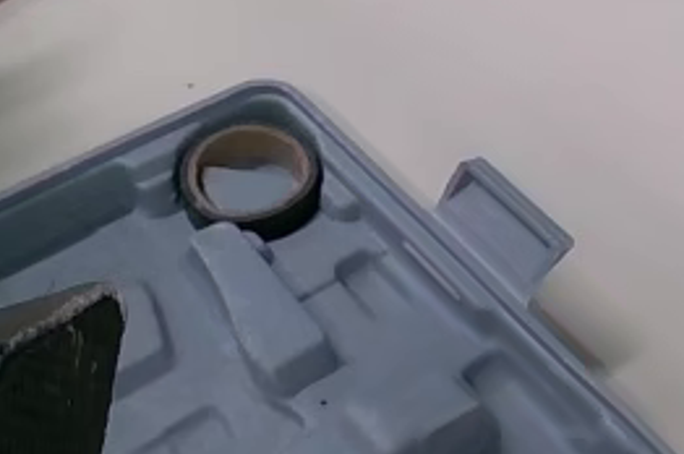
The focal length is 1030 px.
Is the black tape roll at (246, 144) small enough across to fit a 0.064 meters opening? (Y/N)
Y

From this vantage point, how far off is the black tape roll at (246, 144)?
approx. 31.2 centimeters

